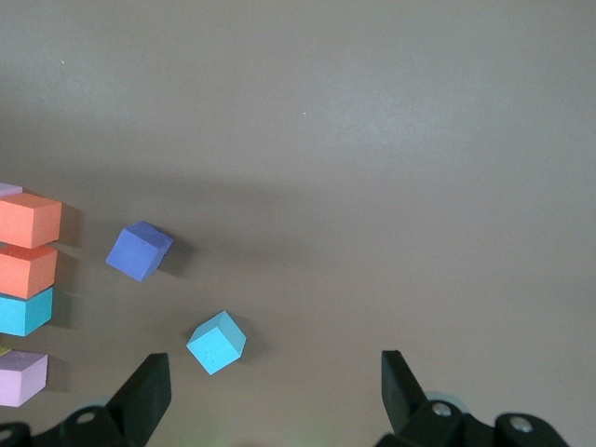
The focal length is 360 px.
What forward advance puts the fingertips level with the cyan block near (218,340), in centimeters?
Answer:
Close to 36.2 cm.
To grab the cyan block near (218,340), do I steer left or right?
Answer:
Confirmed: left.
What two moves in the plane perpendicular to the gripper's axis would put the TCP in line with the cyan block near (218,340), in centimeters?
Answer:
It's 10.9 cm left and 15.6 cm down.
